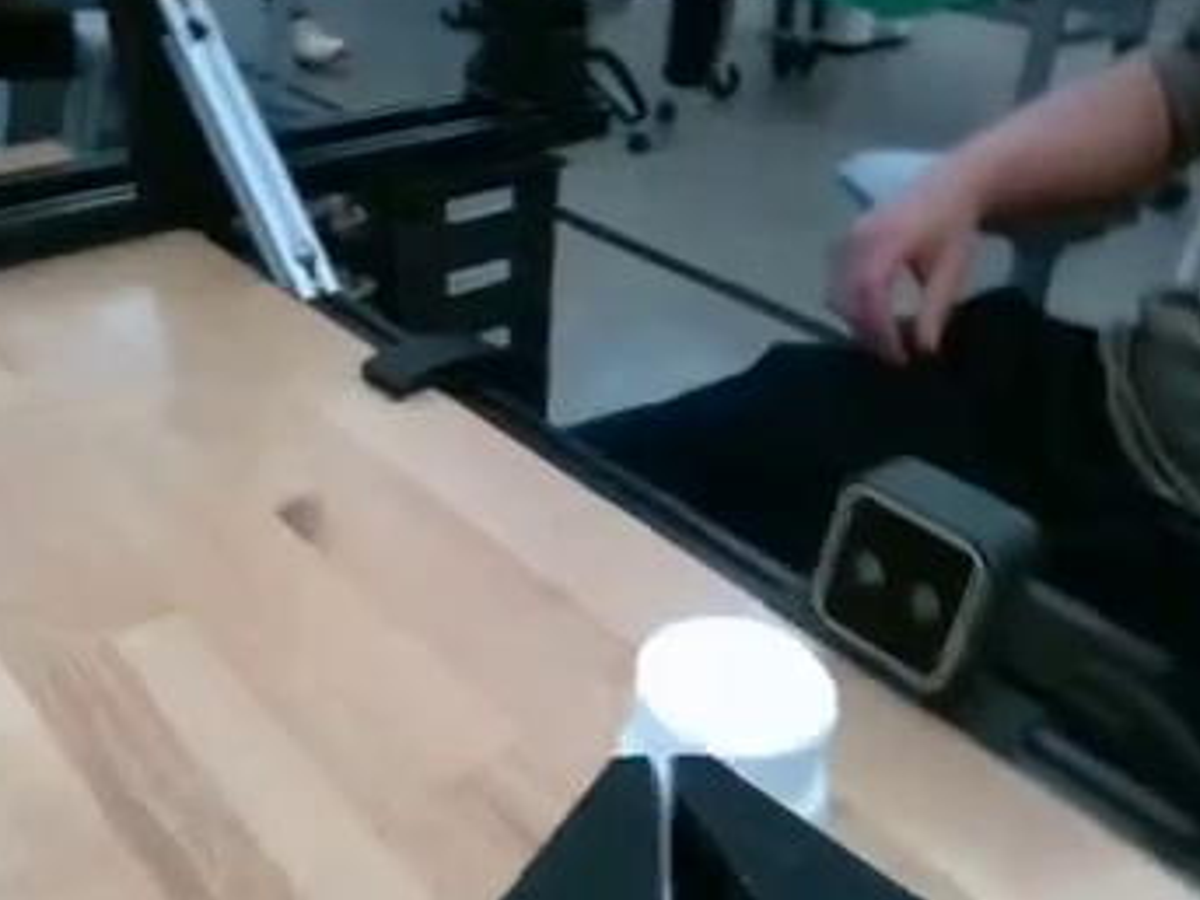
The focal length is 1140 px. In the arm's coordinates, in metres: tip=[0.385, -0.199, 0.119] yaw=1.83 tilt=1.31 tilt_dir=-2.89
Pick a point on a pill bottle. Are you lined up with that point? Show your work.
Pill bottle: at (739, 712)
Spot straight below the gripper: below the image
Error right in the image ~ 0.025 m
Error up in the image ~ 0.071 m
Image right, in the arm's axes = (cos(yaw), sin(yaw)) = (cos(1.83), sin(1.83)) = (-0.256, 0.967)
Image up, in the arm's axes = (-sin(yaw), cos(yaw)) = (-0.967, -0.256)
Move = error right * image right + error up * image up = 0.025 * (-0.256, 0.967) + 0.071 * (-0.967, -0.256) = (-0.075, 0.006) m
New position = tip + move = (0.385, -0.199) + (-0.075, 0.006) = (0.310, -0.193) m
Distance to move = sqrt((-0.075)**2 + 0.006**2) = 0.075 m
Lined up (within 0.02 m)? 0.075 >= 0.02, so no
